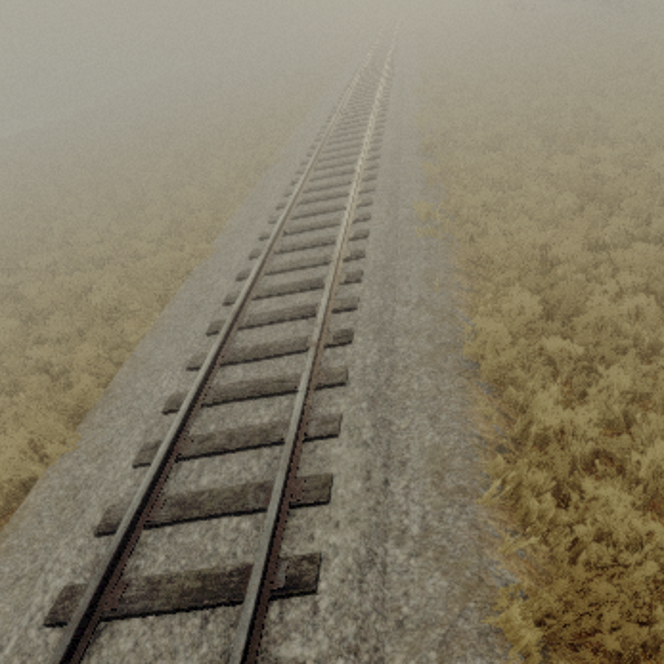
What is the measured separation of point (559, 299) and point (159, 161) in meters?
21.5

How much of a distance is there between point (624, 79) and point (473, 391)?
18.4 meters

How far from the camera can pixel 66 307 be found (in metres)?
13.9

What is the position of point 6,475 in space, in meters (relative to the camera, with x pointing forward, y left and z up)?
(8.43, 4.19, -1.93)

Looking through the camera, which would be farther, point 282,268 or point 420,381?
point 282,268

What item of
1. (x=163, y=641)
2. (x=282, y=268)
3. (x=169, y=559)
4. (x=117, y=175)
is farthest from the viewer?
(x=117, y=175)

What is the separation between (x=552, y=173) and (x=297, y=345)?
366 inches

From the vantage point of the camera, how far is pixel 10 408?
10.2 metres

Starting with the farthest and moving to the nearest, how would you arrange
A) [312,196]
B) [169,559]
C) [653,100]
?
1. [653,100]
2. [312,196]
3. [169,559]

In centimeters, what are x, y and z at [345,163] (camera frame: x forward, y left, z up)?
(1847, -51, 474)

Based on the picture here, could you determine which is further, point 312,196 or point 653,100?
point 653,100

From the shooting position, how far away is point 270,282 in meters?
11.7

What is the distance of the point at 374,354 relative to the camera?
848 centimetres

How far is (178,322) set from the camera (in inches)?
452

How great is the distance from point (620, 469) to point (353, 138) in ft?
56.2

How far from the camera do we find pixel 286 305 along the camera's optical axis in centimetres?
1061

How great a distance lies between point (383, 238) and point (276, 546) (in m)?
8.08

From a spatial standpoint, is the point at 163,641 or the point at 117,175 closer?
the point at 163,641

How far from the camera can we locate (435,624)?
4614 mm

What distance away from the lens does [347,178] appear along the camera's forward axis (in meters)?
16.8

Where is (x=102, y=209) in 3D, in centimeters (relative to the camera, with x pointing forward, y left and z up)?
(2290, 769, 402)

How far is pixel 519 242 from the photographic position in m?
11.6
